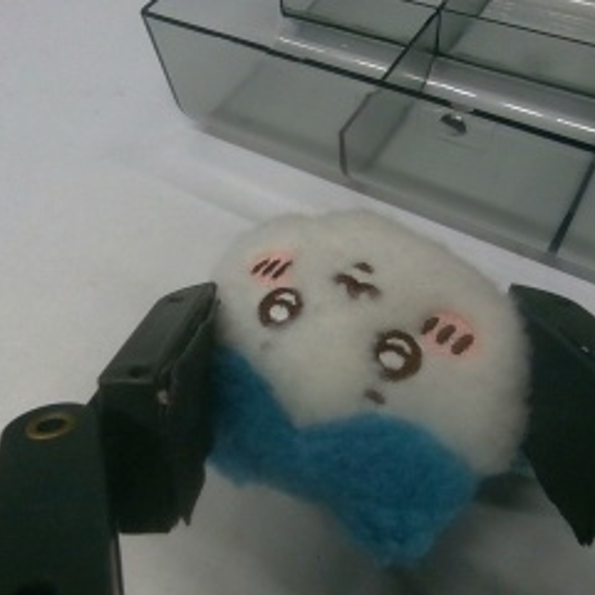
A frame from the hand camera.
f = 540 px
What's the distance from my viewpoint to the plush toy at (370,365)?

Roughly 7.2 cm

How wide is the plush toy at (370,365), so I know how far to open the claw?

Roughly 4.9 cm

